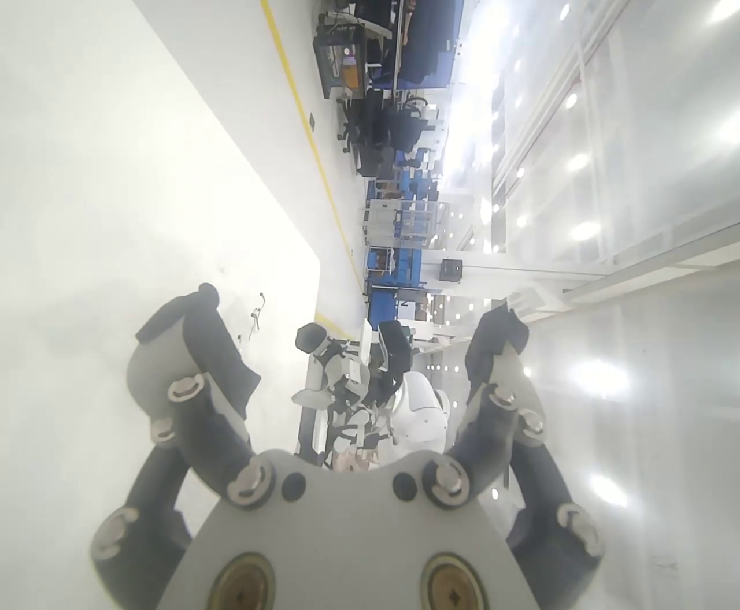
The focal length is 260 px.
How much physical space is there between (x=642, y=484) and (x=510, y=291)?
3.427 m

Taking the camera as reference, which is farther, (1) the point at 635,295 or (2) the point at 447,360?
(2) the point at 447,360

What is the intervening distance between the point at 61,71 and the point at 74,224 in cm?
10.6

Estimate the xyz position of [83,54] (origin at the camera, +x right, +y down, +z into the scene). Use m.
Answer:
(-0.207, -0.189, 0.195)

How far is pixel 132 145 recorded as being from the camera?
9.25 inches

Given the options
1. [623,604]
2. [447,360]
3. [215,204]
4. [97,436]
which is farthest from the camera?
[447,360]

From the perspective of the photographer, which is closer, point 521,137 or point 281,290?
point 281,290

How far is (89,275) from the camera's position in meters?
0.209

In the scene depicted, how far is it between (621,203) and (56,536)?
5.714m

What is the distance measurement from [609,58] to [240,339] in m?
6.527

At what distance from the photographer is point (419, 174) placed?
5.956 metres

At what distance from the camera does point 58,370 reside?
0.194 meters

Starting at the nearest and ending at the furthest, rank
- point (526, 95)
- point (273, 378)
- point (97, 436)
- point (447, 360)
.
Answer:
1. point (97, 436)
2. point (273, 378)
3. point (526, 95)
4. point (447, 360)

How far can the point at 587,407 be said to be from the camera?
4064mm

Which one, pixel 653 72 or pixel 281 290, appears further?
pixel 653 72

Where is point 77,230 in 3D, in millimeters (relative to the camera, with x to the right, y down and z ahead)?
(-215, -56, 200)

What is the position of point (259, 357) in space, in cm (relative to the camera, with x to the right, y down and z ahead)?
(-18.6, 10.7, 49.9)

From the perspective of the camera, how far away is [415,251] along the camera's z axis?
20.034 ft

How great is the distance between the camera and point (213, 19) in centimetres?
116.0

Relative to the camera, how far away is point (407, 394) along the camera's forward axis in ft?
1.323

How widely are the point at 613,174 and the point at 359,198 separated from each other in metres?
3.997

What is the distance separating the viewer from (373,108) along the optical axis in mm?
3408

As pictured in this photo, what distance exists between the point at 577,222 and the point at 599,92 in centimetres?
195.7
